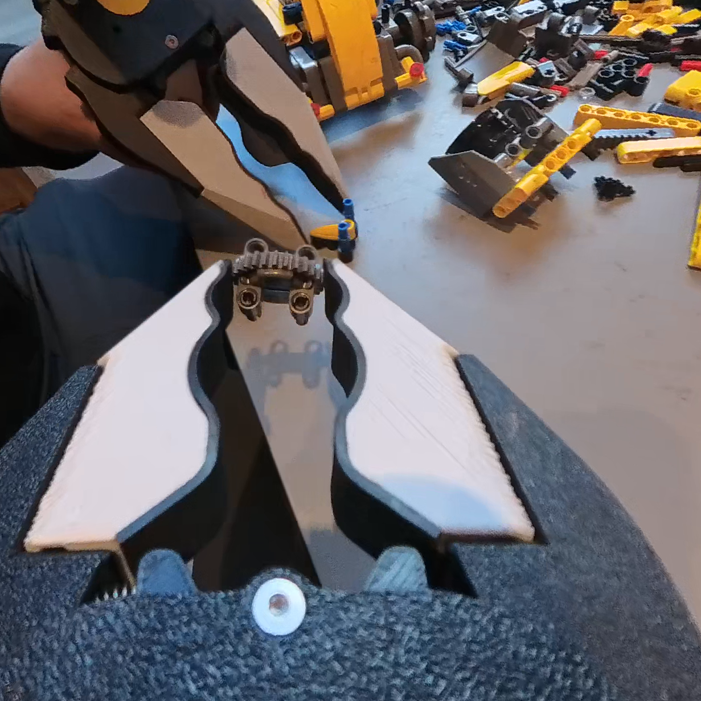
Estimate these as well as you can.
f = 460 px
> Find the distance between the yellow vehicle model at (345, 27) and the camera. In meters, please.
It's about 0.238 meters away.
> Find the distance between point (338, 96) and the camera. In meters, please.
It's about 0.257 meters away.
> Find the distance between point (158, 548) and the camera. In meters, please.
It's about 0.065 meters away.
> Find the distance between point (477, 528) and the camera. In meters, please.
It's about 0.070 meters away.
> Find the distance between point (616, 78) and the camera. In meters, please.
It's about 0.275 meters away.
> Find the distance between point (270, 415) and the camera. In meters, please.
It's about 0.198 meters away.
